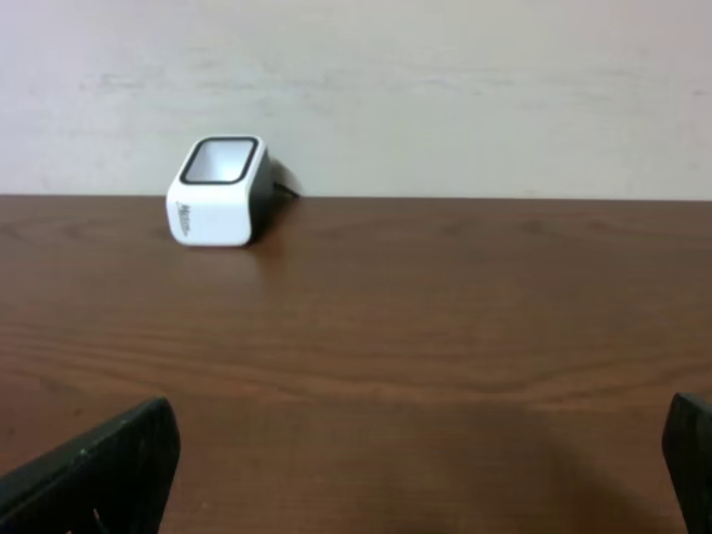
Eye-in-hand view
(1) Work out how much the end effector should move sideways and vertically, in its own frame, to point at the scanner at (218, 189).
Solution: left: 19.6 cm; down: 5.7 cm
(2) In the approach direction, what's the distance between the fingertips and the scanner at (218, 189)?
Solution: 38.7 cm
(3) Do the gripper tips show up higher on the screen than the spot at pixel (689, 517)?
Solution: yes
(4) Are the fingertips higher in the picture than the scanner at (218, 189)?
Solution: no
